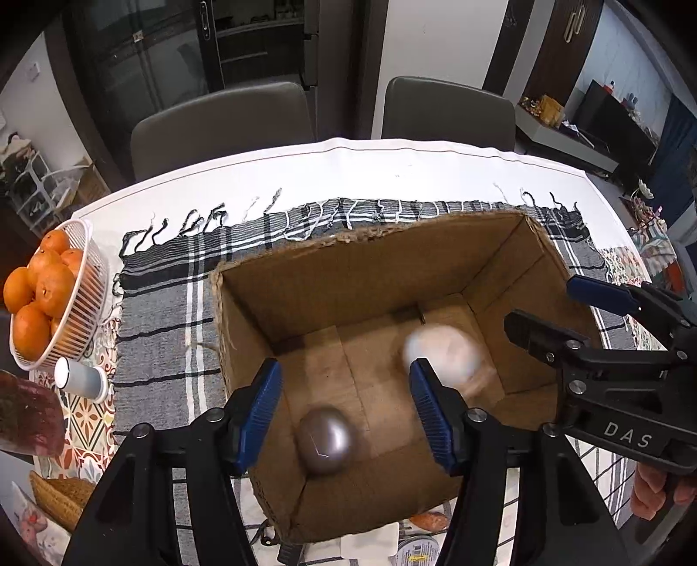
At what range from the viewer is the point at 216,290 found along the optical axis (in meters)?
0.13

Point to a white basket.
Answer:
[83, 314]

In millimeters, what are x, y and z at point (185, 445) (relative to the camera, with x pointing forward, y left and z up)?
(62, 49, -46)

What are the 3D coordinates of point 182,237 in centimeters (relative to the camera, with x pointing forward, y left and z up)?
(32.3, 23.1, 8.3)

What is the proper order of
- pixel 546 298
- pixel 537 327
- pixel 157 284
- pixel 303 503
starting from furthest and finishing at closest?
pixel 157 284 → pixel 546 298 → pixel 303 503 → pixel 537 327

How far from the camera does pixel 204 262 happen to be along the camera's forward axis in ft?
1.01

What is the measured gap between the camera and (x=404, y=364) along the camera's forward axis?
0.810 ft

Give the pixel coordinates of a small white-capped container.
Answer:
(81, 377)

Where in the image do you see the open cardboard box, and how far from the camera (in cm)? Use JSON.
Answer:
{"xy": [370, 270], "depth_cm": 18.8}

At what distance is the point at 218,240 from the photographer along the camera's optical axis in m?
0.33

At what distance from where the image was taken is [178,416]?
225mm

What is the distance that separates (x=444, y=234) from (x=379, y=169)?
28.4 centimetres

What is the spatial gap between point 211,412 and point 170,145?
52.6 centimetres

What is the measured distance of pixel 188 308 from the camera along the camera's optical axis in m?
0.28

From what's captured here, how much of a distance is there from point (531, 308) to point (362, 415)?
0.18 m

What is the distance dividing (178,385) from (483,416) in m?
0.29

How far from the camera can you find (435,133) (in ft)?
1.59

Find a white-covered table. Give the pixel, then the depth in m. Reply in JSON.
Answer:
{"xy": [349, 170], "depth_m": 0.398}

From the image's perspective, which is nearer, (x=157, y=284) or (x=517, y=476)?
(x=517, y=476)

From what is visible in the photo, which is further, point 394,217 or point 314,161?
point 314,161

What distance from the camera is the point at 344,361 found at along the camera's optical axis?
0.25 metres
